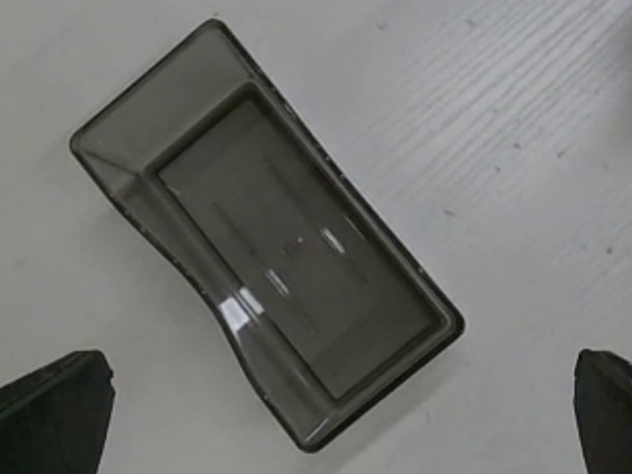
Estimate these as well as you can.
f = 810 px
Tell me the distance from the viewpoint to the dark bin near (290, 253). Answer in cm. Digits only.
37.5
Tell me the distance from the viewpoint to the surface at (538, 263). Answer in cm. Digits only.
35.6
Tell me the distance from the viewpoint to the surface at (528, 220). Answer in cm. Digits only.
35.9
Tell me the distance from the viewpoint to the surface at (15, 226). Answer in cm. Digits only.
40.0
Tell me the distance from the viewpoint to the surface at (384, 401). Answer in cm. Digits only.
36.1
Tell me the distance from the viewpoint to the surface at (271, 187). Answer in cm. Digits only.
38.0
